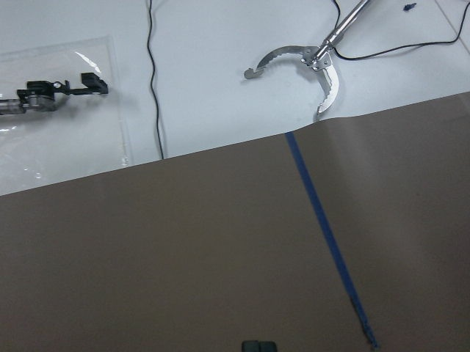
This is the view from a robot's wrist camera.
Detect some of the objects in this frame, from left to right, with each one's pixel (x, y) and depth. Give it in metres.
1. black mechanical part: [39, 95], 0.504 m
2. clear plastic bag: [85, 136], 0.529 m
3. brown paper sheet: [218, 249], 0.371 m
4. metal claw tool: [317, 58], 0.568 m

